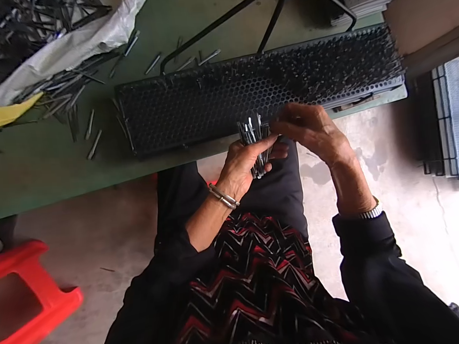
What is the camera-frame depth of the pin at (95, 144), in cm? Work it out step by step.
Edge pixels: (102, 130), (89, 160)
Actual size across the line of sight ≈ 7.1 cm
Size in the image = √((102 − 89)² + (160 − 130)²) = 33 px
Focal length ≈ 200 px
Distance = focal length × actual size / size in the image = 200 × 7.1 / 33 = 43.0 cm
